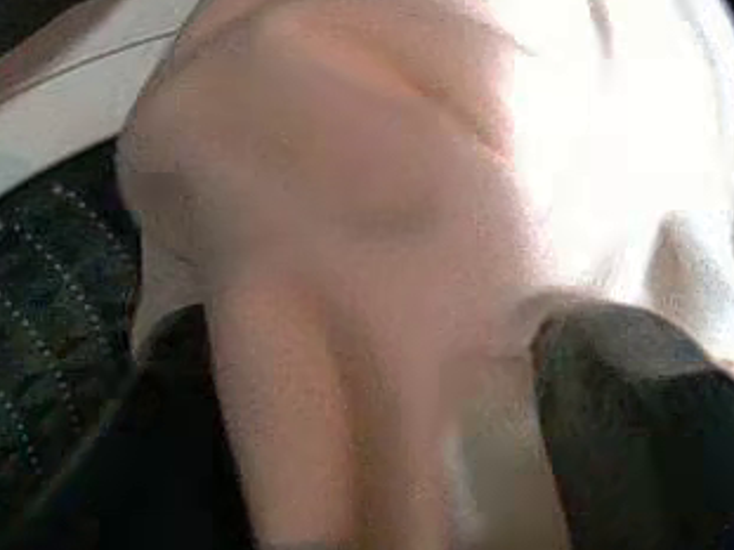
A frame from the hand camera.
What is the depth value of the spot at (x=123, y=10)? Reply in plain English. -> In this image, the depth of the spot at (x=123, y=10) is roughly 35.4 cm.
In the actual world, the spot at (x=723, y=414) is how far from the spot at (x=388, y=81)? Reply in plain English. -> The real-world distance between the spot at (x=723, y=414) and the spot at (x=388, y=81) is approximately 4.7 cm.
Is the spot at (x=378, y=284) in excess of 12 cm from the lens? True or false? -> False.
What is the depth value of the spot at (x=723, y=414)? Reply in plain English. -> The distance between the lens and the spot at (x=723, y=414) is 7.2 cm.
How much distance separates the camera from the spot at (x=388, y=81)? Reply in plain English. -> The depth of the spot at (x=388, y=81) is 9.8 cm.
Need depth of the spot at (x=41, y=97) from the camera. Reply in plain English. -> Looking through the camera, the spot at (x=41, y=97) is about 38.0 cm away.
